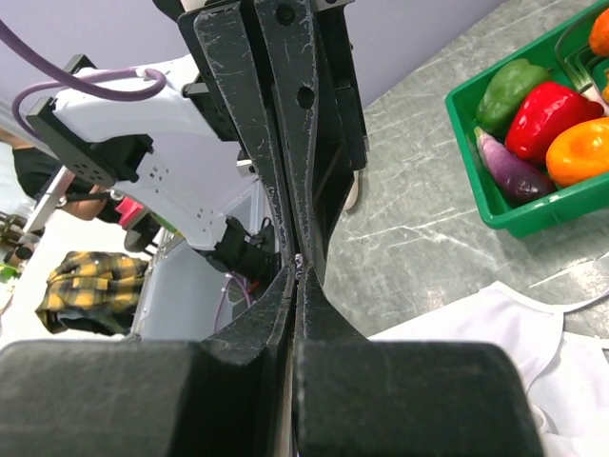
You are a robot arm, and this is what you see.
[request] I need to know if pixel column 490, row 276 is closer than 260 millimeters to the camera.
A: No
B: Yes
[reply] A: No
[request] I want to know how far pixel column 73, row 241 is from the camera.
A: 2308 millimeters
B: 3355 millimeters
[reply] A: 2308 millimeters
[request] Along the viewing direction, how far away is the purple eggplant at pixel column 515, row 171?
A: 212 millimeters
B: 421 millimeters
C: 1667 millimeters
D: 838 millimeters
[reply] B: 421 millimeters
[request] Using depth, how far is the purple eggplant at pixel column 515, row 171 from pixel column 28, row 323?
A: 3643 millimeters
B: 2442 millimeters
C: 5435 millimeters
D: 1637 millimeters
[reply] B: 2442 millimeters
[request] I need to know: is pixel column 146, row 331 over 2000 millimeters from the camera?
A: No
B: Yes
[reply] A: No
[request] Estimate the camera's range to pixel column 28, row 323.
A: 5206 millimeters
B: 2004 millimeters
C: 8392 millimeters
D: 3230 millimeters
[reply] B: 2004 millimeters
